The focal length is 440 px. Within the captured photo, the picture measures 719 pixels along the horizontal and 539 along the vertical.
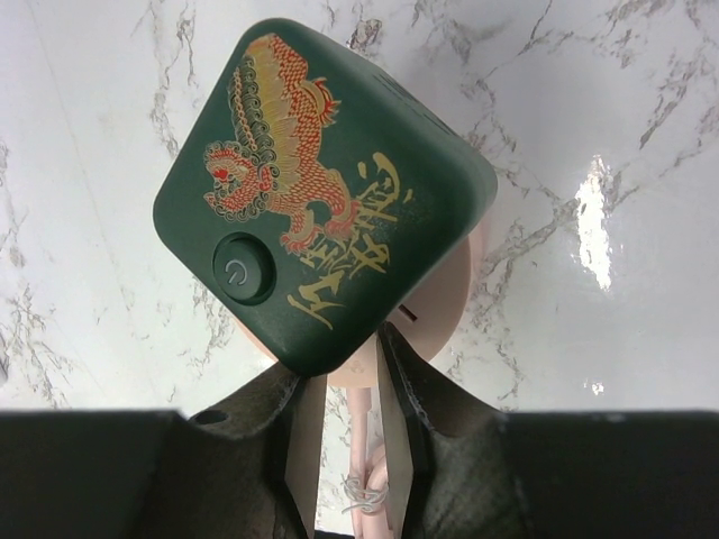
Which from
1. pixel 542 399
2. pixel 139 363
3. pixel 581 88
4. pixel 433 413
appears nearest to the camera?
pixel 433 413

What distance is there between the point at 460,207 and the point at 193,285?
6.83 inches

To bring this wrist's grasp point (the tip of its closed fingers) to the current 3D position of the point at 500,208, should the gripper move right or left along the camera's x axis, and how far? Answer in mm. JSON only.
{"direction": "right", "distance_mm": 52}

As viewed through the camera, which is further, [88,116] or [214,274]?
[88,116]

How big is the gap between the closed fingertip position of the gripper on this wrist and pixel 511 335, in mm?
63

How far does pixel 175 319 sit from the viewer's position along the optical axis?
22.8 cm

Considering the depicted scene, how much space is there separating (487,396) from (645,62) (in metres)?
0.127

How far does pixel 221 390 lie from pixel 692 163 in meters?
0.221

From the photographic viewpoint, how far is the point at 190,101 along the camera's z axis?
188mm

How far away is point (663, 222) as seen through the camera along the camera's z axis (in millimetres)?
138

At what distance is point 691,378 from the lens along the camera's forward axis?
0.148 m

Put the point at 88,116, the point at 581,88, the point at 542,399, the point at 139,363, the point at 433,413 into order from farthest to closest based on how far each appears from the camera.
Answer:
1. the point at 139,363
2. the point at 88,116
3. the point at 542,399
4. the point at 581,88
5. the point at 433,413

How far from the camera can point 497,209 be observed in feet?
0.509

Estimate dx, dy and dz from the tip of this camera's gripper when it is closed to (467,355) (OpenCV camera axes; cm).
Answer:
(4.6, 1.3, 2.6)

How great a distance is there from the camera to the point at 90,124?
0.212m

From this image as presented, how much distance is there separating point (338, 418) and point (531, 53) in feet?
0.551

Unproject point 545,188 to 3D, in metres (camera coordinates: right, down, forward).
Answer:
(0.064, -0.028, 0.148)

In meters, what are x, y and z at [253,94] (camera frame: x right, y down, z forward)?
(-0.019, -0.033, 0.081)

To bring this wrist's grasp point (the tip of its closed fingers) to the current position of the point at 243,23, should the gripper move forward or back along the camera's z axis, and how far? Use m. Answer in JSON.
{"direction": "forward", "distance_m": 0.021}

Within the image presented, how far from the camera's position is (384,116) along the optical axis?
76 mm

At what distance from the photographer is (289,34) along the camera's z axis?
7.7cm

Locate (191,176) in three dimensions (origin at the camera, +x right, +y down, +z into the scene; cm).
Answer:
(-3.4, -2.0, 9.1)

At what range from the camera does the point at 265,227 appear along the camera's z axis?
87 mm

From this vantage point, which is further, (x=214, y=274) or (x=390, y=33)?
(x=390, y=33)

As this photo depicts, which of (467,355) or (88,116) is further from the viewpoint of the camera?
(88,116)

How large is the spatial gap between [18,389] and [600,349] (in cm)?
35.9
